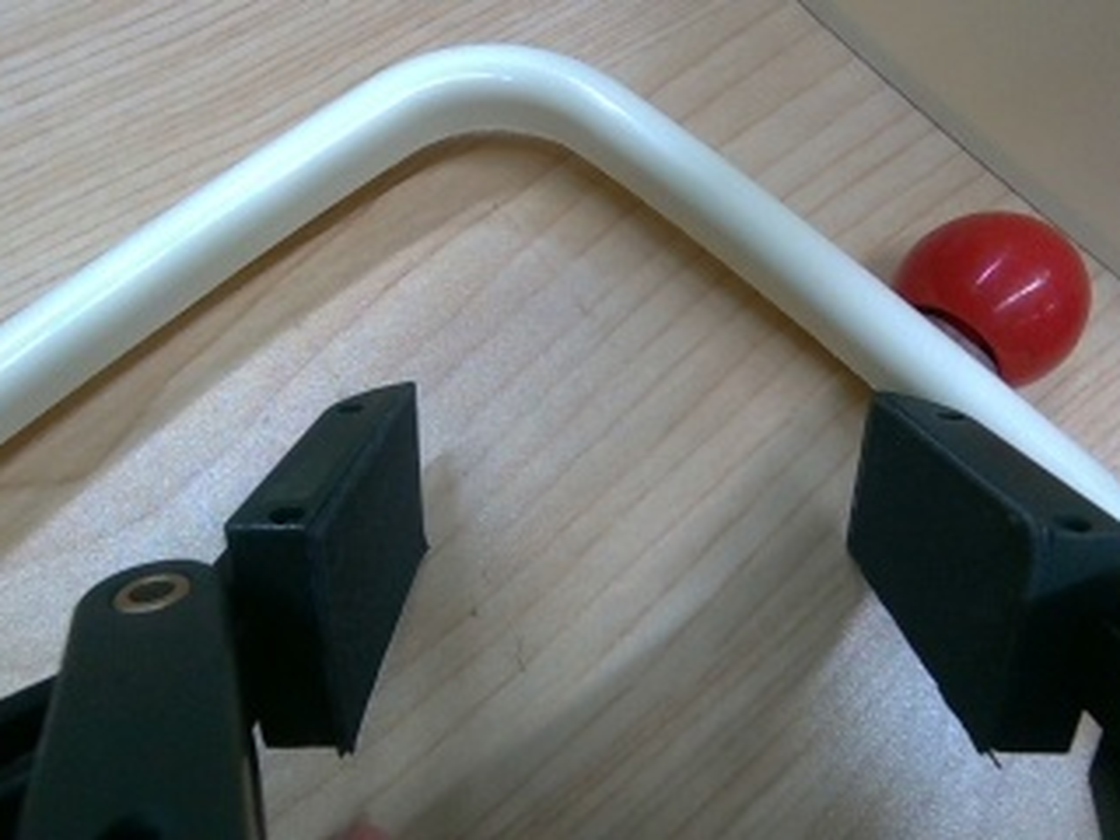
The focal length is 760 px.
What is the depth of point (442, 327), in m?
0.12
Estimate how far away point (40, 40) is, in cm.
13.2
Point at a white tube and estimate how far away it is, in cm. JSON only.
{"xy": [470, 89], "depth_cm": 11.1}
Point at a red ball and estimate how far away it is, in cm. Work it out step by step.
Position in the image: (988, 274)
Edges: (937, 229), (1075, 341)
Span in the image = √((1075 − 937)² + (341 − 229)²) = 178 px
True span ≈ 2.3 cm
Depth = focal length × true span ÷ span in the image = 760 × 2.3 ÷ 178 = 9.8 cm
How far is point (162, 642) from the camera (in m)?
0.06
